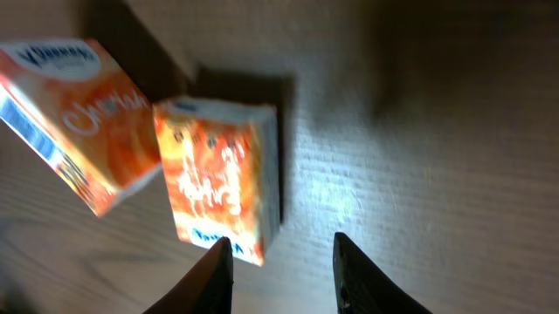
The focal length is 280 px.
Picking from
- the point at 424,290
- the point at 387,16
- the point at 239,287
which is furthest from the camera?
the point at 239,287

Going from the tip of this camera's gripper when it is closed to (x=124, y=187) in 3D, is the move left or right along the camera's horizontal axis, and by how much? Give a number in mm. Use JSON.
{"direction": "left", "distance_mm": 61}

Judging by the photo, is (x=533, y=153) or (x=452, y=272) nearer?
(x=533, y=153)

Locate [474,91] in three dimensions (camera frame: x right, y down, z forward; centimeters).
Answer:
(7.2, -2.3, 10.2)

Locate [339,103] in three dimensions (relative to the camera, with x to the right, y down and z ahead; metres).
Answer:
(0.026, -0.022, 0.119)

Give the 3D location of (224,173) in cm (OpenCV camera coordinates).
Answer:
(-2.0, 0.7, 11.1)

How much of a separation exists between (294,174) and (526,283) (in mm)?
114

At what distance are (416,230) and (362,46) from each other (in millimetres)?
87

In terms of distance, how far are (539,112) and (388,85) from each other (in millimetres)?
51

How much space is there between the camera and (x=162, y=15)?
0.421 ft

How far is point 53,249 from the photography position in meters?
0.256

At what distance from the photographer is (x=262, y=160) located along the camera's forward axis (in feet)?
0.378

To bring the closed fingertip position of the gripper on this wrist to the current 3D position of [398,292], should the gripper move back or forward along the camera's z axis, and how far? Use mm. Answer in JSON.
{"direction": "back", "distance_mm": 36}

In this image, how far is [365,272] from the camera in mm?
67

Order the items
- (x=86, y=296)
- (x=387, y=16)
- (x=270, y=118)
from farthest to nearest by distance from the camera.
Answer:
(x=86, y=296)
(x=270, y=118)
(x=387, y=16)

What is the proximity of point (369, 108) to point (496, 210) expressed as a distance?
2.68 inches

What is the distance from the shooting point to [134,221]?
0.654ft

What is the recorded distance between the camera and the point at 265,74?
0.408 feet

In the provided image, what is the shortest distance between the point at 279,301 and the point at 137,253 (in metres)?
0.114

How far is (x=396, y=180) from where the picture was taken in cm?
12.5

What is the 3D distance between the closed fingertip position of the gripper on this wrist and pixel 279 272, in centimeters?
8.6

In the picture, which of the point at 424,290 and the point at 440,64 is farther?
the point at 424,290

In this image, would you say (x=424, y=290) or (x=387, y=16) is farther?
(x=424, y=290)

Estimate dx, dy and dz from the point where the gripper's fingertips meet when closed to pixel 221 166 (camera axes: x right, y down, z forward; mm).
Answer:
(-21, -31, 16)

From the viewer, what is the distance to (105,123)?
0.120 meters

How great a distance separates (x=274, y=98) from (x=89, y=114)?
0.256ft

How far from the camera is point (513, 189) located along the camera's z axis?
0.111m
